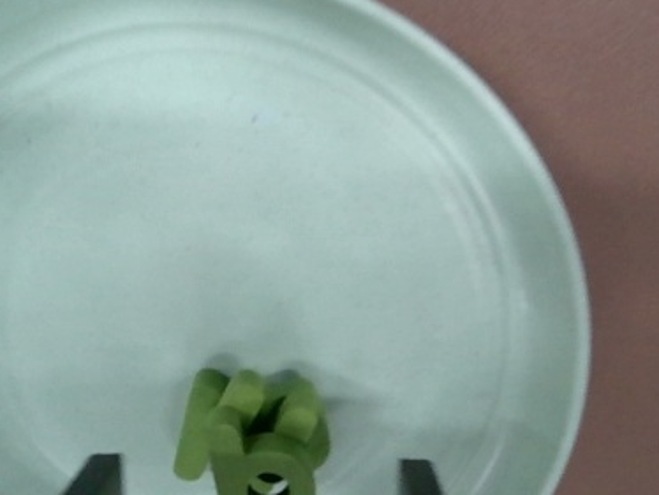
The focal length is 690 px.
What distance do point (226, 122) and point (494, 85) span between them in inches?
2.70

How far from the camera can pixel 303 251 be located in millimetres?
181

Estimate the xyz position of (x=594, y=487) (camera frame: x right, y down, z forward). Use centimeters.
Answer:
(8.0, 7.2, 20.8)

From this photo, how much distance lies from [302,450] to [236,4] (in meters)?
0.10

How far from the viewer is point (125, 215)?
0.18 m

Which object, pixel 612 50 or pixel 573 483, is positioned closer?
pixel 612 50

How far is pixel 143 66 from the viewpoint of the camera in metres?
0.16

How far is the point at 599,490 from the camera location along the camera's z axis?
208mm

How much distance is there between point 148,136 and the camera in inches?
6.75

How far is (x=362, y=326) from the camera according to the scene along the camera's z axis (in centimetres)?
18.7

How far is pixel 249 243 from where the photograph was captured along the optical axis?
0.18m

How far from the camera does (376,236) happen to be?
0.592 ft

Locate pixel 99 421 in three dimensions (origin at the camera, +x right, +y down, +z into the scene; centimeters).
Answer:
(-6.6, 5.0, 19.3)

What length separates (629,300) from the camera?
192 mm

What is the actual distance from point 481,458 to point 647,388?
0.05 metres

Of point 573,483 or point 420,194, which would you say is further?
point 573,483

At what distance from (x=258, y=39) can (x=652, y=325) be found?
0.13 m

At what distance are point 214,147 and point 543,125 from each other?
8.5cm

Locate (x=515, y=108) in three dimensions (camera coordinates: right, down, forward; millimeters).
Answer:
(47, -36, 177)

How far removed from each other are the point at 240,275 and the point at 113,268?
1.34 inches
